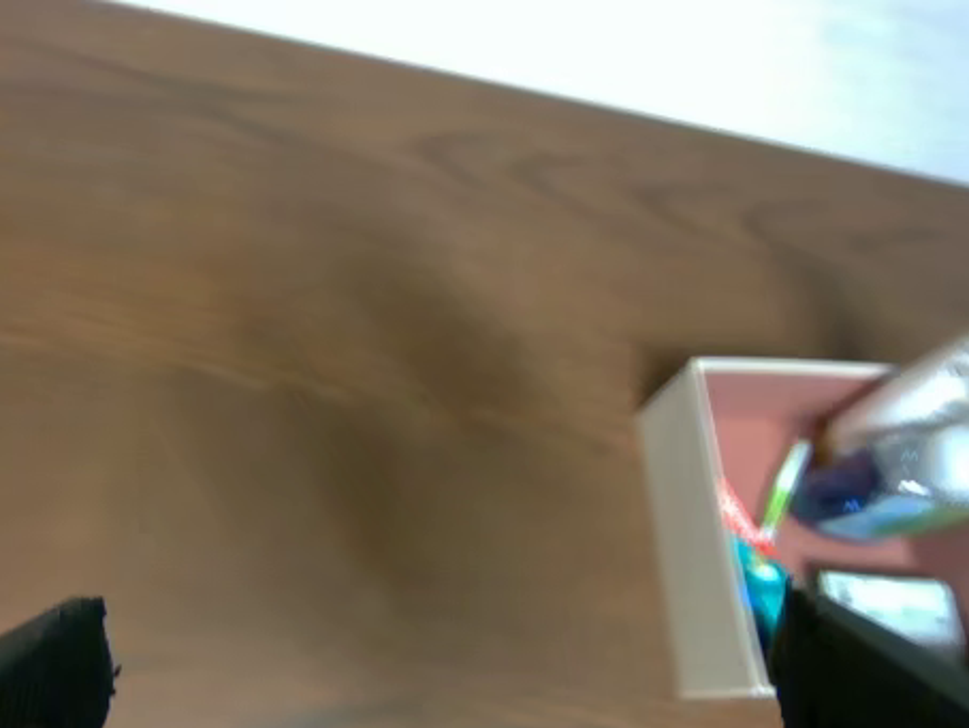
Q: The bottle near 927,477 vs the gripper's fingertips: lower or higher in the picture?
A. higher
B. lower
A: A
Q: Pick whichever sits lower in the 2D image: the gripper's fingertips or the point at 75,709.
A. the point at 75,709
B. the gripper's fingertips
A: A
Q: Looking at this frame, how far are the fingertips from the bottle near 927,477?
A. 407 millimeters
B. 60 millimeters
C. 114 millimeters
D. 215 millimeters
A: A
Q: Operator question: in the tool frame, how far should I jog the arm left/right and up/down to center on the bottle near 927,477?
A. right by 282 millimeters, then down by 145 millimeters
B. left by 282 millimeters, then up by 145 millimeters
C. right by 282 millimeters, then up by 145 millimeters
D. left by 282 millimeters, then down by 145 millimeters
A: A
